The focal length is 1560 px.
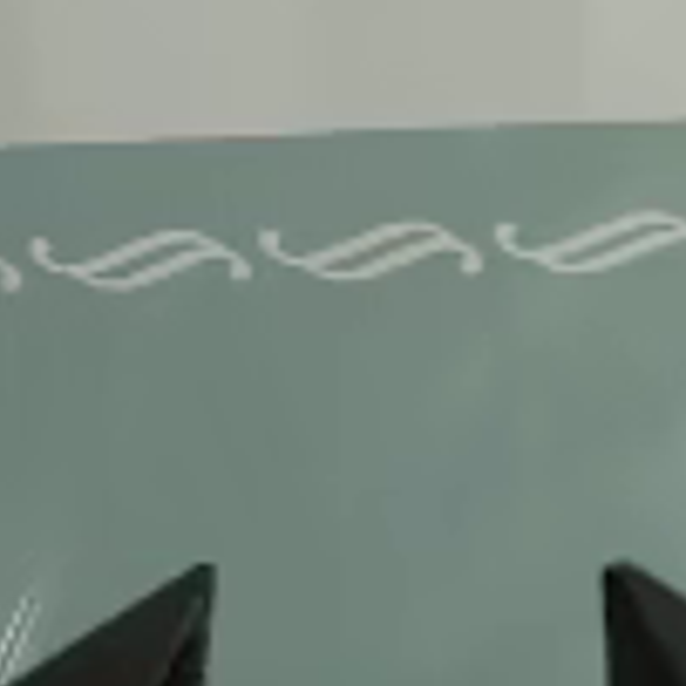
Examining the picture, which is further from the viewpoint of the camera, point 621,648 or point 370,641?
point 370,641

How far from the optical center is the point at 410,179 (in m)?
0.242

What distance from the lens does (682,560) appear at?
0.889 ft

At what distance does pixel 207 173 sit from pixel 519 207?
0.049m

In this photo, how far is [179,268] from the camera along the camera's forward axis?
0.253 m

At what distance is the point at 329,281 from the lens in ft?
0.826

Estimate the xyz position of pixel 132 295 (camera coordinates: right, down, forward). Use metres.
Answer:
(-0.034, -0.008, 0.256)

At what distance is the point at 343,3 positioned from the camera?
0.753 ft

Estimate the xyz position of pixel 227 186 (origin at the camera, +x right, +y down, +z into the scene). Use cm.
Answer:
(-1.8, -2.5, 24.5)

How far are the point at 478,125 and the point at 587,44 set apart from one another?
0.021 meters

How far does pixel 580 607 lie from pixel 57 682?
0.141 metres

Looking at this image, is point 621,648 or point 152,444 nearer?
point 621,648

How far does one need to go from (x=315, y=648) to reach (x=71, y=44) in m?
0.119

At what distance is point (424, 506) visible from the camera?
27.0cm

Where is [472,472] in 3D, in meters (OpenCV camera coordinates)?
(0.022, 0.022, 0.266)

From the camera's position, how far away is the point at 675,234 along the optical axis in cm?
24.5

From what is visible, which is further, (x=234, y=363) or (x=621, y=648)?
(x=234, y=363)

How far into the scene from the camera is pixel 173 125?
0.241 meters

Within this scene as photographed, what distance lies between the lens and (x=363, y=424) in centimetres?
26.4

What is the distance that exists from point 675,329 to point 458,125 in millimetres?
50
